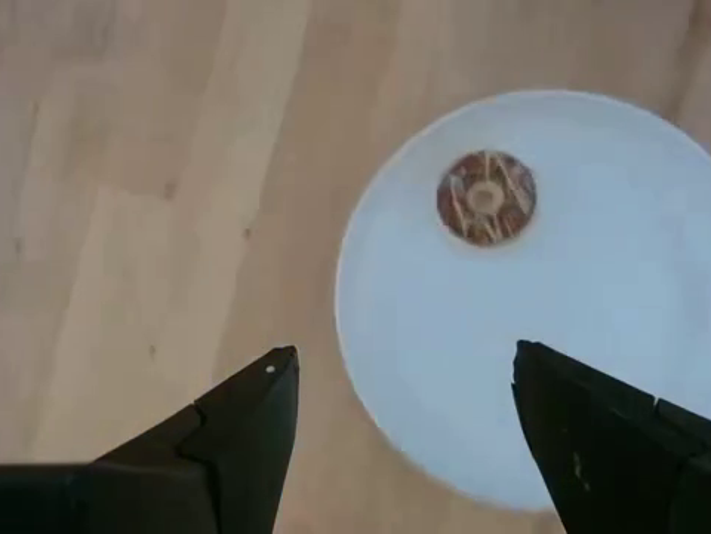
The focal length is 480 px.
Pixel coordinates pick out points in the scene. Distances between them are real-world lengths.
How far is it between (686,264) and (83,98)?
33.3cm

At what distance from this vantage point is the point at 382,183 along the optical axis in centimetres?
24.7

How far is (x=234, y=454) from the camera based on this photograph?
67 mm

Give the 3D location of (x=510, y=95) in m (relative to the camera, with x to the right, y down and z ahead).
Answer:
(0.078, -0.086, 0.241)

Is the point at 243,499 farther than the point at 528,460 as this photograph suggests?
No

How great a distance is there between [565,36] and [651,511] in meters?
0.240

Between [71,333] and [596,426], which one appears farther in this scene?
[71,333]

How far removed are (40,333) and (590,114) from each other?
12.73 inches

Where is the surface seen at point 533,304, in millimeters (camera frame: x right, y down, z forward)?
(90, 19, 241)

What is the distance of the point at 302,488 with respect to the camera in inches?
10.55

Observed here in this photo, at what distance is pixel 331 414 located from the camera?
0.867 ft

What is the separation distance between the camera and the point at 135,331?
276mm

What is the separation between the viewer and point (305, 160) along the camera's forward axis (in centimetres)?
25.8

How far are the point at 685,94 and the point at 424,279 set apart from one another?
0.516 ft

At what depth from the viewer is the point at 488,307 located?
0.798 feet

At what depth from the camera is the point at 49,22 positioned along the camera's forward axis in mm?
273

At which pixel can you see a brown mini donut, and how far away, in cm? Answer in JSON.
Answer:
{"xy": [486, 199], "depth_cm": 24.1}
